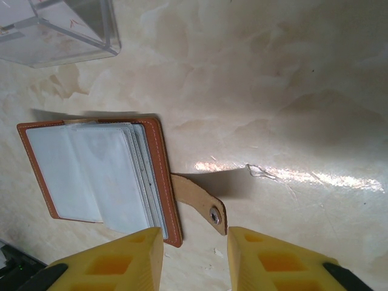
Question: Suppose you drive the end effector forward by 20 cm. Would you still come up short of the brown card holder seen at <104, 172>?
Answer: No

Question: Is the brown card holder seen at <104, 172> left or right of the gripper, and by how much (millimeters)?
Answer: Left: 71 mm

